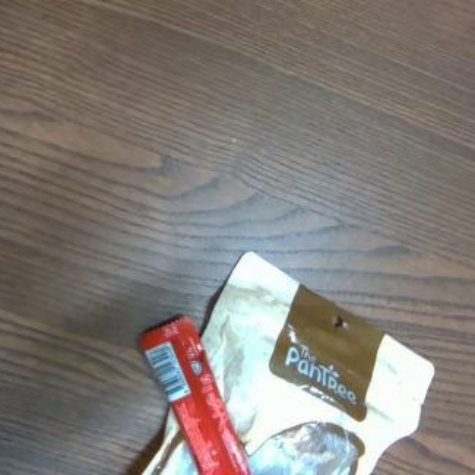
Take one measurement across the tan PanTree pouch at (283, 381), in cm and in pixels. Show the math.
Real span ≈ 13.7 cm
Edges: (205, 333), (389, 445)
Span in pixels = √((389 − 205)² + (445 − 333)²) = 215 px
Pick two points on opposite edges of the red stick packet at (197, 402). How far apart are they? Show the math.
Real span ≈ 2.8 cm
Edges: (175, 413), (219, 393)
Span in pixels = √((219 − 175)² + (413 − 393)²) = 48 px
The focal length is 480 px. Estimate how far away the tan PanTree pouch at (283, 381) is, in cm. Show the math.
Depth = focal length × real span / span in pixels = 480 × 13.7 / 215 = 30.6 cm
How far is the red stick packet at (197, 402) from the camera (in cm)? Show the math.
Depth = focal length × real span / span in pixels = 480 × 2.8 / 48 = 28.0 cm
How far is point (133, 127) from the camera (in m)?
0.31
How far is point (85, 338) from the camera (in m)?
0.29
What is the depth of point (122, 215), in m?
0.30
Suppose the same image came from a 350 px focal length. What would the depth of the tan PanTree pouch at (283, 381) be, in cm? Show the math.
Depth = focal length × real span / span in pixels = 350 × 13.7 / 215 = 22.3 cm
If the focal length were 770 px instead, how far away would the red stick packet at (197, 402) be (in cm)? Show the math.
Depth = focal length × real span / span in pixels = 770 × 2.8 / 48 = 44.9 cm
